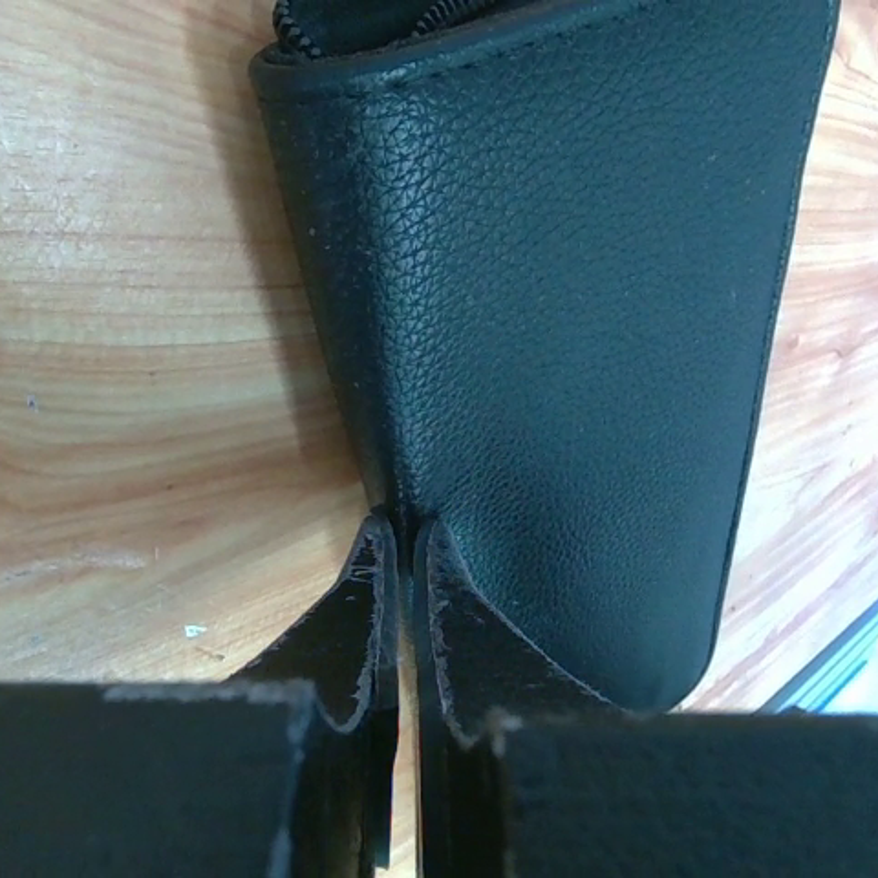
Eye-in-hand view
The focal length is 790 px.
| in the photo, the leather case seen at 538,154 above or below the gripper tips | above |
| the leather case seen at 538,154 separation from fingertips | 7 cm |
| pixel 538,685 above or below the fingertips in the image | below |
